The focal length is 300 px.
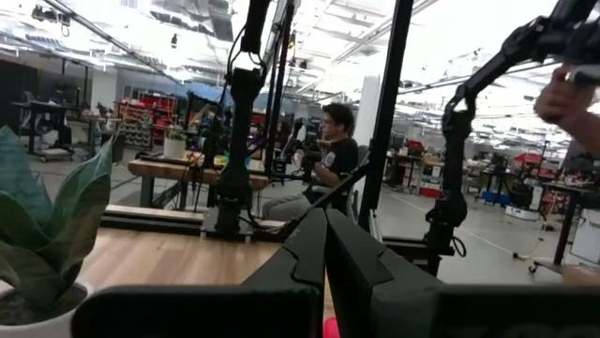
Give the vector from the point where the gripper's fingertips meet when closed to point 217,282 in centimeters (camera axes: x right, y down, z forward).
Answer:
(-15.9, 17.7, 42.8)

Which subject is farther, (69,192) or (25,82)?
(25,82)

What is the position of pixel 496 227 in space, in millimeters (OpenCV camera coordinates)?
(3072, 881, 4754)

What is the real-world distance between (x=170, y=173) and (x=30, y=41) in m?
5.103

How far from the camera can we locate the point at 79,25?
4886 mm

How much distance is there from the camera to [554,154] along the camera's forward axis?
483.6 cm

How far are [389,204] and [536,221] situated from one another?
2507 mm

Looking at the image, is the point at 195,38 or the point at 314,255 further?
the point at 195,38

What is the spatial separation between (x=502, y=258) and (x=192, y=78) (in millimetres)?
5404

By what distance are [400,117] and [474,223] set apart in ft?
6.938

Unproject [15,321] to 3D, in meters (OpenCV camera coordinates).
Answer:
(-0.266, 0.139, 0.281)

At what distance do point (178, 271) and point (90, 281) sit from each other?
0.134m

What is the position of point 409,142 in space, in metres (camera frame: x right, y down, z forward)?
(1.927, -0.530, 5.443)

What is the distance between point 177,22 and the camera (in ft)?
16.787

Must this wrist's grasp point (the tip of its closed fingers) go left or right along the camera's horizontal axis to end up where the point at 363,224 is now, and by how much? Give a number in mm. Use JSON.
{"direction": "right", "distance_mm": 154}

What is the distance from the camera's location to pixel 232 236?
0.743 m

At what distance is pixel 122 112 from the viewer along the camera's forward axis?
16.921ft

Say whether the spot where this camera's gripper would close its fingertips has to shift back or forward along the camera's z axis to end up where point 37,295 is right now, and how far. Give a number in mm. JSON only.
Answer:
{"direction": "forward", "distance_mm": 179}

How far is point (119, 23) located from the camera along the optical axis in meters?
4.994

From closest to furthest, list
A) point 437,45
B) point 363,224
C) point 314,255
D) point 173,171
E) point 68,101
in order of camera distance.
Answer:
point 314,255
point 363,224
point 173,171
point 437,45
point 68,101

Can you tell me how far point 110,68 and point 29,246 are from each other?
6003mm

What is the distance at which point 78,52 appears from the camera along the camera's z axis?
16.284 ft

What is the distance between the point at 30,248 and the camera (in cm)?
26.3

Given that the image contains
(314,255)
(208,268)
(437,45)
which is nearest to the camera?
(314,255)

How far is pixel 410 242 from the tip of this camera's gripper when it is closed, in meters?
0.838

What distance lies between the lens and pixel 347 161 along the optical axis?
83.97 inches
